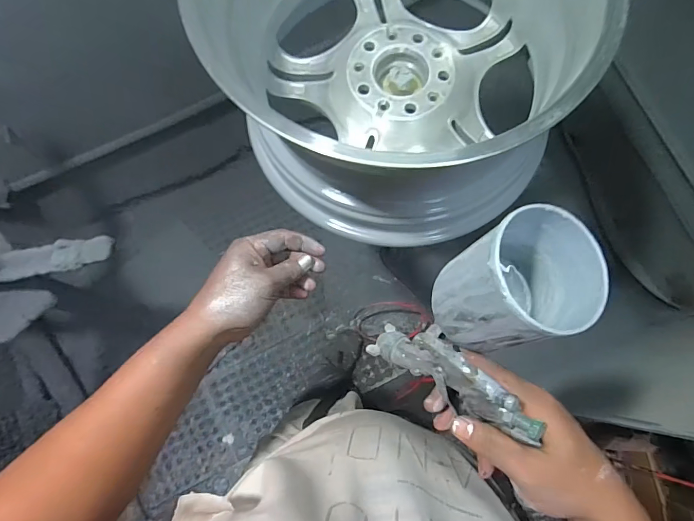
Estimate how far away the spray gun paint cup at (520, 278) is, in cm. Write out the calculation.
Edges: (432, 288), (609, 286)
True size ≈ 12.1 cm
Apparent size = √((609 − 432)² + (288 − 286)²) = 177 px
Focal length ≈ 400 px
Depth = focal length × true size / apparent size = 400 × 12.1 / 177 = 27.3 cm
